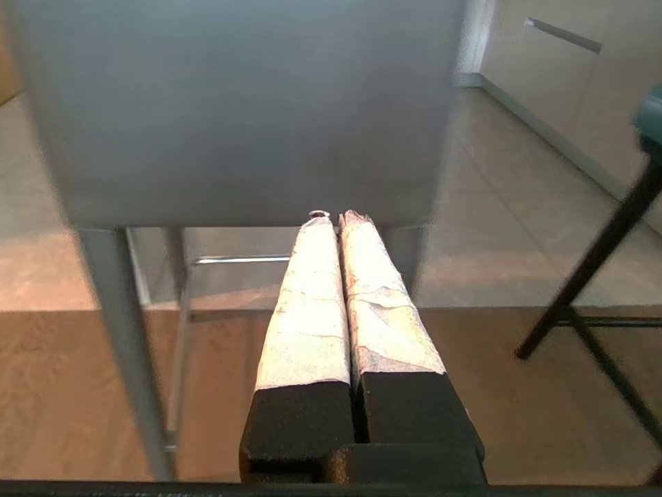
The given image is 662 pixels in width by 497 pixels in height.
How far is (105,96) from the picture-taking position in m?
0.365

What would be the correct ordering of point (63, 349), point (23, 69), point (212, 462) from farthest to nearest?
point (63, 349) → point (212, 462) → point (23, 69)

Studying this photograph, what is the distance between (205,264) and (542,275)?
0.962 meters

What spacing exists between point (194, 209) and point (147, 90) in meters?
0.122

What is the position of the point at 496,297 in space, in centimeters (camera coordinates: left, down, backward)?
(-44.4, 13.1, -123.4)

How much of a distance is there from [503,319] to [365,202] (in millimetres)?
846

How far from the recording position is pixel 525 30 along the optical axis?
2.163m

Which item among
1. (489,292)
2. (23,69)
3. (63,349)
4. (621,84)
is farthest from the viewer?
(621,84)

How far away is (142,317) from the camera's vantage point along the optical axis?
1.830 feet

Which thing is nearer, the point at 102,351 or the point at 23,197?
the point at 102,351

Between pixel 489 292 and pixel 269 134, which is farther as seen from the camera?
pixel 489 292

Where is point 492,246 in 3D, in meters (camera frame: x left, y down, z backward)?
(-0.498, -0.007, -1.421)

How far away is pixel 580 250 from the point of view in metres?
1.422

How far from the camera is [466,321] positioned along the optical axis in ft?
3.795

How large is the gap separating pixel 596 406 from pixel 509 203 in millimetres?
822

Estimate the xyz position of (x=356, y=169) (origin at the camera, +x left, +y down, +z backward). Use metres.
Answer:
(-0.024, -0.077, -0.439)

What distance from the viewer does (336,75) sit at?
383 millimetres

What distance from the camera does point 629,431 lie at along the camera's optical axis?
0.940 meters

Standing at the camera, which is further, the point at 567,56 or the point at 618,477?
the point at 567,56

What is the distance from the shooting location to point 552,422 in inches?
37.08

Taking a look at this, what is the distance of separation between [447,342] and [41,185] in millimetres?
1492

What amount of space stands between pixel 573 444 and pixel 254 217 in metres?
0.829

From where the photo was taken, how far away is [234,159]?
1.360ft
